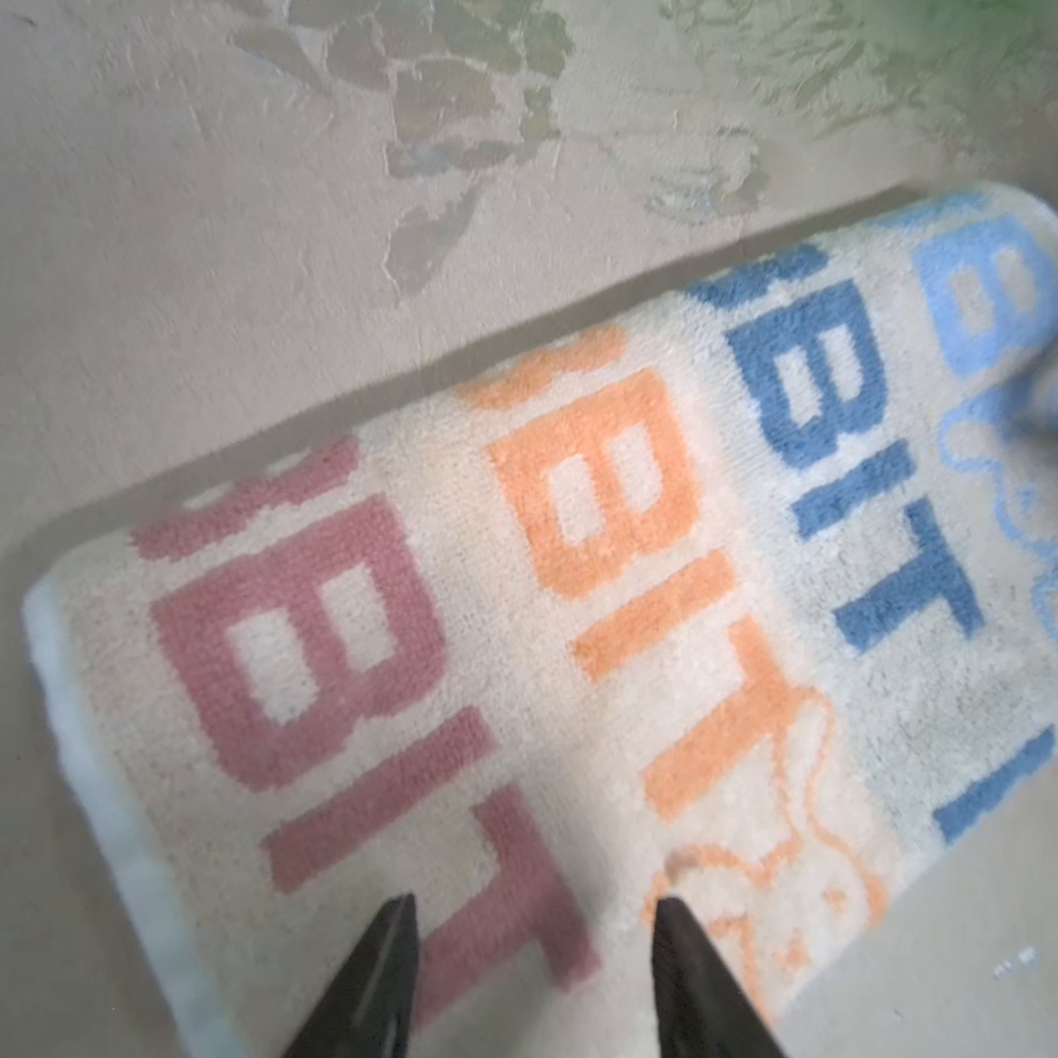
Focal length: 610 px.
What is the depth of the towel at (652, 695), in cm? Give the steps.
Physical span ≈ 13.7 cm
Edges: (510, 363), (785, 1005)
Apparent span = sqrt((785 - 510)^2 + (1005 - 363)^2) = 698 px
Distance = focal length * physical span / apparent span = 610 * 13.7 / 698 = 12.0 cm
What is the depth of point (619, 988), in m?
0.114
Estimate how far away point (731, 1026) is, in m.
0.064
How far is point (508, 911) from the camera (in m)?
0.110
